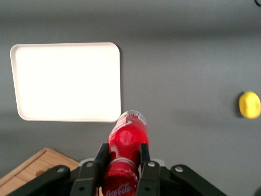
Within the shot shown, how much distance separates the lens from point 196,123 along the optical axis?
1.797 ft

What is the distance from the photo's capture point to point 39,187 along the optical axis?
0.086m

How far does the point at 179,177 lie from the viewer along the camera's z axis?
95 millimetres

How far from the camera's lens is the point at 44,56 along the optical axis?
0.536 metres

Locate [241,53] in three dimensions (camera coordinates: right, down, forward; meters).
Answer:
(0.353, -0.145, 0.503)

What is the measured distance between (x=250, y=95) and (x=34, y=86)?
2.385 feet

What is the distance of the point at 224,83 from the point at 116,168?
52.3 cm

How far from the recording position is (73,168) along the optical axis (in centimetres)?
56.7

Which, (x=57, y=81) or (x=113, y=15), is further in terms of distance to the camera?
(x=57, y=81)

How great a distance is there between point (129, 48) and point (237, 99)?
0.403 meters

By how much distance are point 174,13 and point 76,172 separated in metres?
0.533

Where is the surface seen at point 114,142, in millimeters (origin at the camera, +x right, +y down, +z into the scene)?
(-18, 44, 155)

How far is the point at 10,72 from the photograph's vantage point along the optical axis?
0.551 metres

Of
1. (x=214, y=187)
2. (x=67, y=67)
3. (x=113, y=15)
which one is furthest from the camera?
(x=67, y=67)

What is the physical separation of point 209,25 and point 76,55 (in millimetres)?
446

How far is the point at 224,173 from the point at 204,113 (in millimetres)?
243

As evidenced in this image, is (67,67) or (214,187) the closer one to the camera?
(214,187)

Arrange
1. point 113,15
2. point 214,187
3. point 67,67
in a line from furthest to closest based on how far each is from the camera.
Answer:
1. point 67,67
2. point 113,15
3. point 214,187

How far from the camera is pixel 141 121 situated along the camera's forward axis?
21.0 cm

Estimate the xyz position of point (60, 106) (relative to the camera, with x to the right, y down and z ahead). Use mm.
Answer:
(-256, 29, 562)

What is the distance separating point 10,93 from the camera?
0.564m

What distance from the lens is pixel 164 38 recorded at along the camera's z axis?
0.508 m

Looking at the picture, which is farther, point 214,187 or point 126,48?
point 126,48
